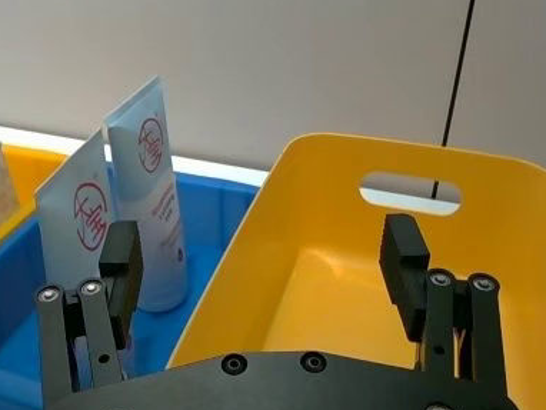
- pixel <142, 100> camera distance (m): 0.354
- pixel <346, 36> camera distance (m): 0.508
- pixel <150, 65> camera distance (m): 0.587
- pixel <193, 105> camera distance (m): 0.605
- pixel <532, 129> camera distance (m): 0.511
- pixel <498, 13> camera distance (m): 0.459
